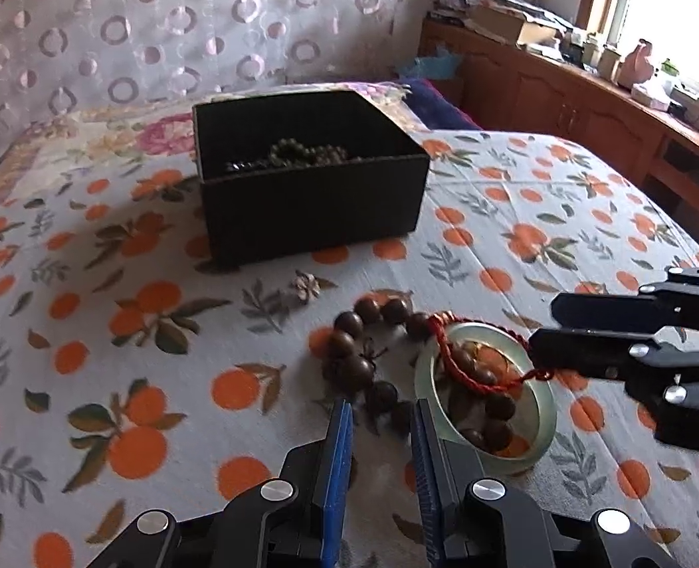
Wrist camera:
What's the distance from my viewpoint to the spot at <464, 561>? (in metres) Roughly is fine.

The estimated depth of the spot at <464, 561> from the camera is 0.06 m.

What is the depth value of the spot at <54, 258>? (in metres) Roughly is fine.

Looking through the camera, the spot at <54, 258> is about 0.23 m away.

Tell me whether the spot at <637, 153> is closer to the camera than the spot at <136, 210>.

nope

